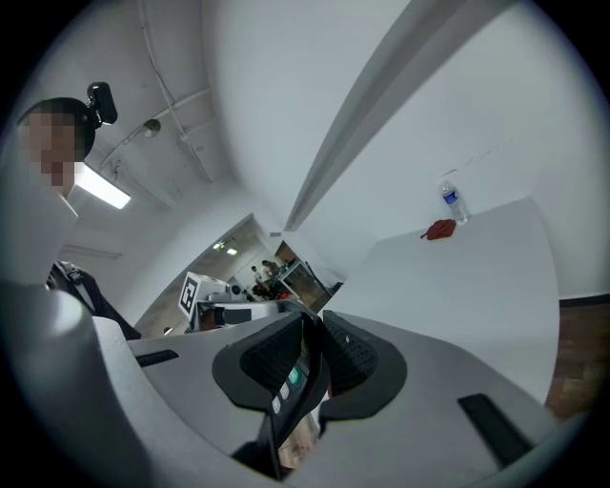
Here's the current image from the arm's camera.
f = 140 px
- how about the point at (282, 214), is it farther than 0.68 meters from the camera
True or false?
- true
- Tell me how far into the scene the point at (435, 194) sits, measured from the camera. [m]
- 0.48 meters
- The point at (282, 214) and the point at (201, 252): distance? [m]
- 1.37 meters
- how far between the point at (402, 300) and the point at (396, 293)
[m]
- 0.05 meters
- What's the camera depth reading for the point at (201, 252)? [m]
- 1.85 meters
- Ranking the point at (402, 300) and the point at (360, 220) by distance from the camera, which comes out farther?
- the point at (360, 220)
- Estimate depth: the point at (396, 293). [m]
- 0.49 meters
